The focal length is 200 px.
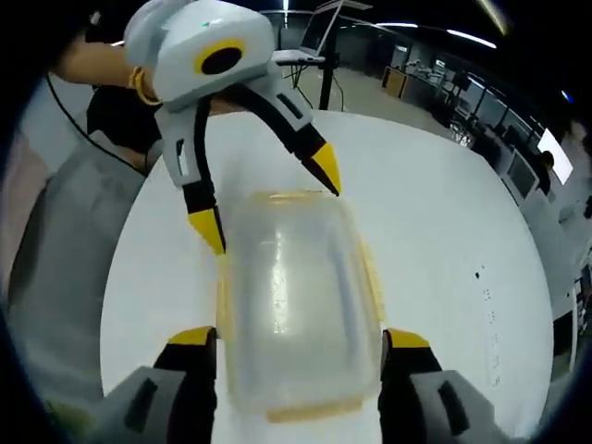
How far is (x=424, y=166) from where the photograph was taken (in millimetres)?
356

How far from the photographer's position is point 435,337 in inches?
6.82

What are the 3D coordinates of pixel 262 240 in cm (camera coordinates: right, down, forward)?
(-4.1, 0.3, 22.9)

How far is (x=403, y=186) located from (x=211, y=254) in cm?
32.9

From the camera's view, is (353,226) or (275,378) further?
(353,226)

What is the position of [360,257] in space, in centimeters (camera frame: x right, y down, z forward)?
(7.6, 2.4, 22.5)

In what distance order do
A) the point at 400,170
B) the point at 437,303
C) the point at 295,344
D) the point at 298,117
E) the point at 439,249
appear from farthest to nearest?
the point at 400,170 > the point at 439,249 > the point at 437,303 > the point at 295,344 > the point at 298,117

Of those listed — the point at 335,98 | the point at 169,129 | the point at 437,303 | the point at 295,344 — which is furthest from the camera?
the point at 335,98

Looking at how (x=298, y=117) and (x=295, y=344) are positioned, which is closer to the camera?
(x=298, y=117)

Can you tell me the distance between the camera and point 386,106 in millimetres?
2481

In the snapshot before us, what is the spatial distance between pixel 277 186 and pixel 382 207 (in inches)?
6.35

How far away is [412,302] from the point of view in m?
0.20

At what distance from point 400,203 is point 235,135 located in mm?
348

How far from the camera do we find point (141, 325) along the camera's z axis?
15.8 cm

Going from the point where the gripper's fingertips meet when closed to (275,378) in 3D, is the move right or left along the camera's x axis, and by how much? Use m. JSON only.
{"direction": "left", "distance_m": 0.032}

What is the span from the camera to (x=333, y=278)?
0.21m

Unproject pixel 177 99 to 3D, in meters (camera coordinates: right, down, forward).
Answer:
(-0.080, -0.092, 0.087)

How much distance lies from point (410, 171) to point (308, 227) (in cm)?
26.7

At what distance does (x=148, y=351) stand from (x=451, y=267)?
42.1 centimetres

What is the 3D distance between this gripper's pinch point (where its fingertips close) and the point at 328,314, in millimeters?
68

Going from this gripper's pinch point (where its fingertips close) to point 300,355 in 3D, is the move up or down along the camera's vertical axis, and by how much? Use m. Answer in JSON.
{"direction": "down", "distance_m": 0.060}

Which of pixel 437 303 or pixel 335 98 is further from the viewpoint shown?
pixel 335 98

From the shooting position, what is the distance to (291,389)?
5.55 inches

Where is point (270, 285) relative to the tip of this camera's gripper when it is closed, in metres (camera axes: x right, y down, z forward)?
(-0.039, -0.005, 0.074)

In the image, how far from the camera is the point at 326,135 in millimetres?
373

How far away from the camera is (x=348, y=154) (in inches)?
13.31

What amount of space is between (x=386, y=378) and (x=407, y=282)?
0.18 metres
